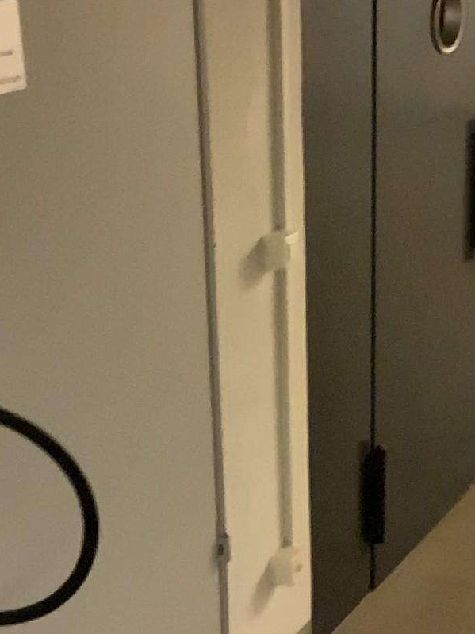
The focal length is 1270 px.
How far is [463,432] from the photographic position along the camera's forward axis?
4.03 meters

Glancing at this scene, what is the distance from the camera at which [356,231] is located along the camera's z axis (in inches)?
126

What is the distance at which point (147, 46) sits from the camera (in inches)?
90.1

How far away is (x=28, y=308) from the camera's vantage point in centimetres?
210

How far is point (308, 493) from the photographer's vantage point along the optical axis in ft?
10.4

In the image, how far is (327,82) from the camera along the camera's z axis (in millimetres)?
2929

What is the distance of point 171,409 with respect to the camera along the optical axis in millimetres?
2537

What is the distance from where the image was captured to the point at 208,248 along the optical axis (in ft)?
8.48

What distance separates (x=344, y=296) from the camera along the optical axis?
10.5ft
